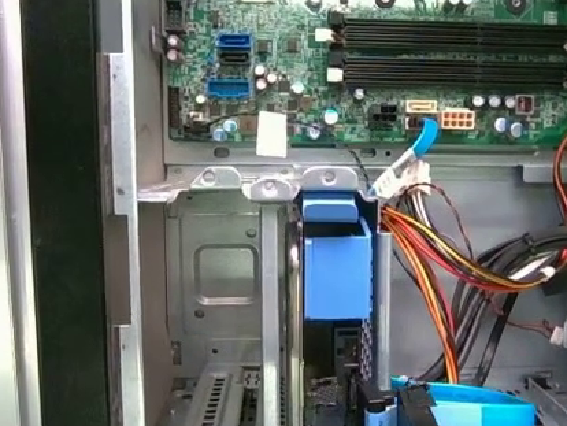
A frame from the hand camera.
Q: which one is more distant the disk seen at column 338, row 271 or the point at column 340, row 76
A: The point at column 340, row 76
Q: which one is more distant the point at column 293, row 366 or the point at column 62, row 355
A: The point at column 293, row 366
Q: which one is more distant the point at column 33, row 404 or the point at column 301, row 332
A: The point at column 33, row 404
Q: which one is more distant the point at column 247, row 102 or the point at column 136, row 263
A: The point at column 247, row 102
